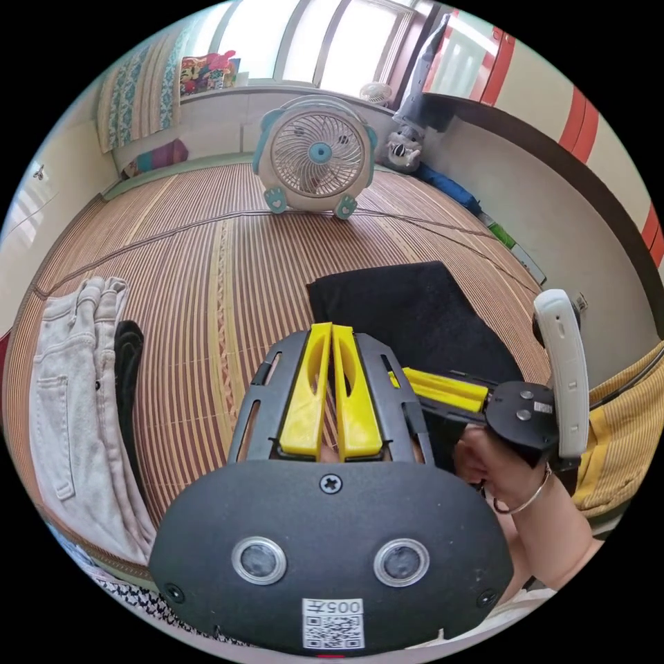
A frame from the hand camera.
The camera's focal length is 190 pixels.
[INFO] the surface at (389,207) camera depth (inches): 25.9
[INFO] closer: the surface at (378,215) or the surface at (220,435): surface at (220,435)
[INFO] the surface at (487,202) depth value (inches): 39.5
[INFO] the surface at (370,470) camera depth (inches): 2.0
